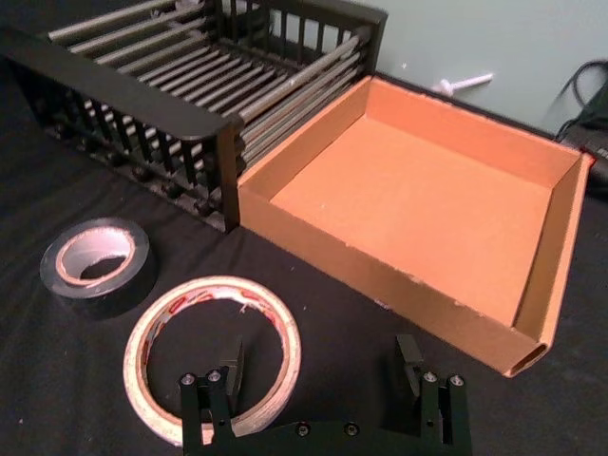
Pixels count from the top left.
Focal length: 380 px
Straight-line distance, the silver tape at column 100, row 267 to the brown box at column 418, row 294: 20 cm.
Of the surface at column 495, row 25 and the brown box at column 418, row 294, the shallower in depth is the brown box at column 418, row 294.
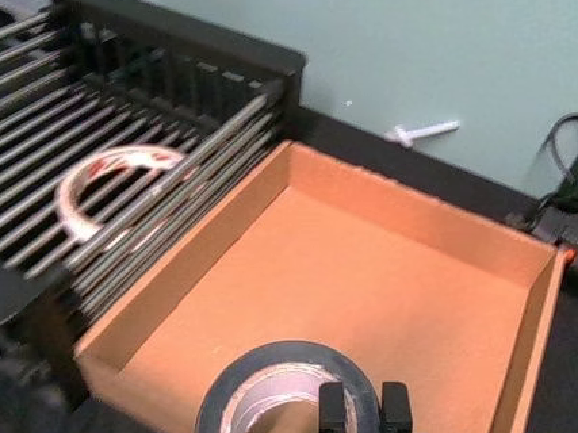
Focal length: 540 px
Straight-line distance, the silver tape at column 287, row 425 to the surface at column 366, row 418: 10 cm.
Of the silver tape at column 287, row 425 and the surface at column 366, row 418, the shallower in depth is the surface at column 366, row 418.
